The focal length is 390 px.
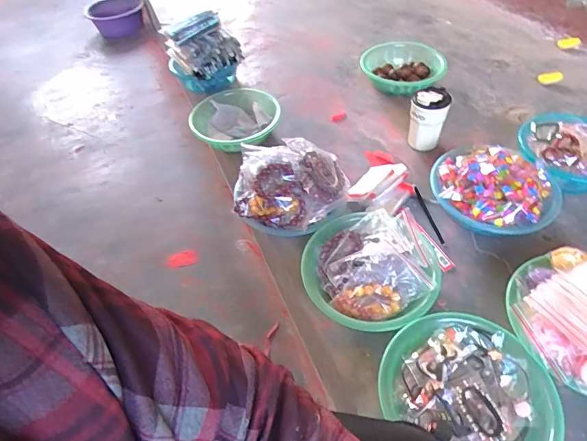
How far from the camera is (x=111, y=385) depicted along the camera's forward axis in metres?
0.194

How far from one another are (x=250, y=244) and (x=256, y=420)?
0.805 m

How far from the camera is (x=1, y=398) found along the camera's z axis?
16.7 centimetres

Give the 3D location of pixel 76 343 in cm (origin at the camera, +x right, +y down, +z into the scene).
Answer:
(-10.1, 5.7, 18.3)

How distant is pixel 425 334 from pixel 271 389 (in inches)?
16.13

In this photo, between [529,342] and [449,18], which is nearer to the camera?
[529,342]

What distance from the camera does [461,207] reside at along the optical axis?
77.6cm

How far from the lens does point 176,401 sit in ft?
0.771

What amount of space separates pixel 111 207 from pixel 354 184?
0.831 metres

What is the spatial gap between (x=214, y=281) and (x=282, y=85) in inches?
25.98

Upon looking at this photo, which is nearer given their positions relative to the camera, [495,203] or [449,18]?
[495,203]

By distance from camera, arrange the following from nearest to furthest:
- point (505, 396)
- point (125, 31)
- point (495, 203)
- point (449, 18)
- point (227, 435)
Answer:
point (227, 435) < point (505, 396) < point (495, 203) < point (449, 18) < point (125, 31)

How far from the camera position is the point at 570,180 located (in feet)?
2.657

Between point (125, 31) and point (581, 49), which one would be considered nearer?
point (581, 49)

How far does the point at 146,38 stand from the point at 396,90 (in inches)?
58.32

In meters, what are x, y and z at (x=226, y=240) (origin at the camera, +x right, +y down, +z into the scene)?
(-0.184, 0.056, 1.083)

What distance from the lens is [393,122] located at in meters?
1.134

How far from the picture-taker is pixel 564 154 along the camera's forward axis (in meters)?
0.814

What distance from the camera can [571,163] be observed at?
0.806 m

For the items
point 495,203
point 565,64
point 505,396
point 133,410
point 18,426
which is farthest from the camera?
point 565,64

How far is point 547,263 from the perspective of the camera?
66.2 centimetres

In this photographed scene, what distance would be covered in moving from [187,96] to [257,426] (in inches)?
63.59

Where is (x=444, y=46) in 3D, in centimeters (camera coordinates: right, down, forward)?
(49.9, -57.6, 130.2)
